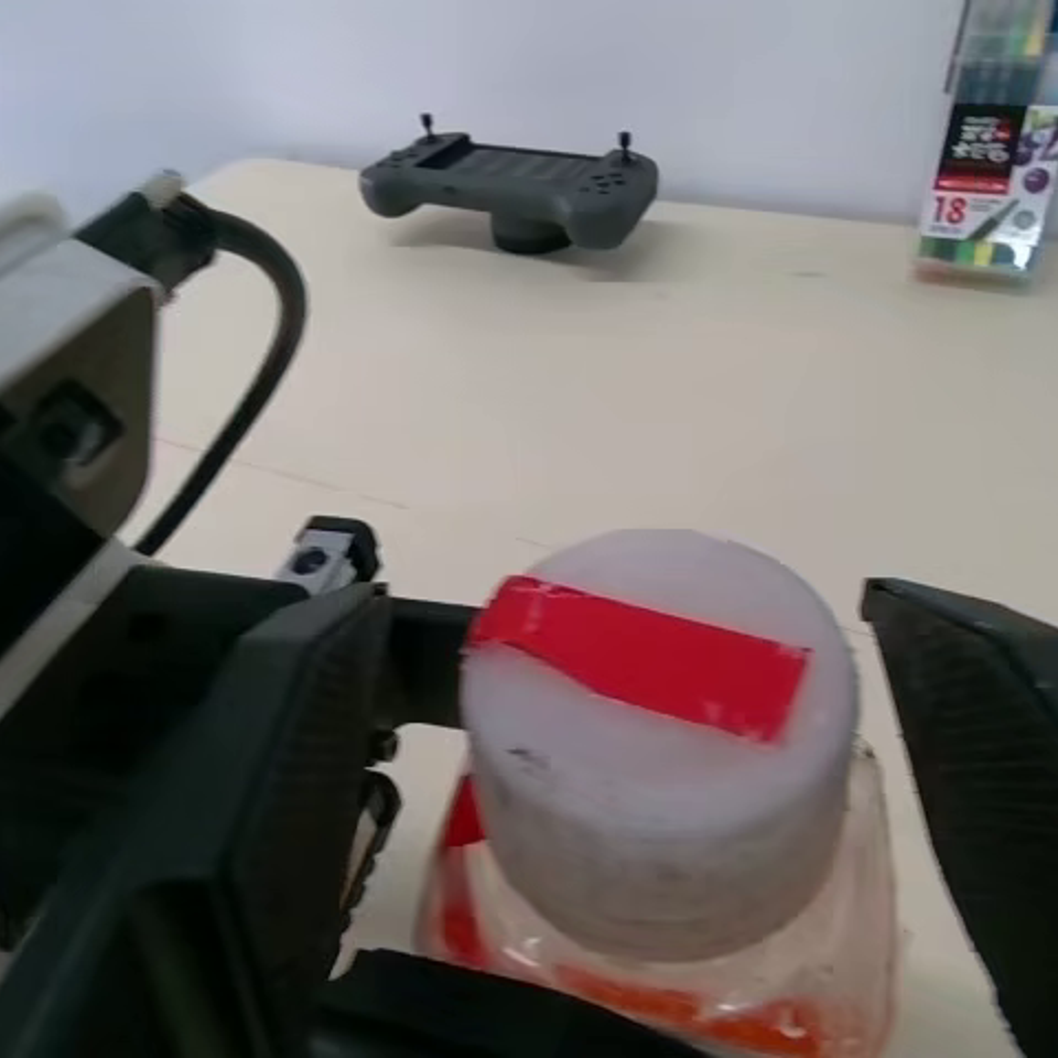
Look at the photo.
1. need width of the white-and-red cap
3.9 centimeters
2. distance camera the white-and-red cap
9.0 centimeters
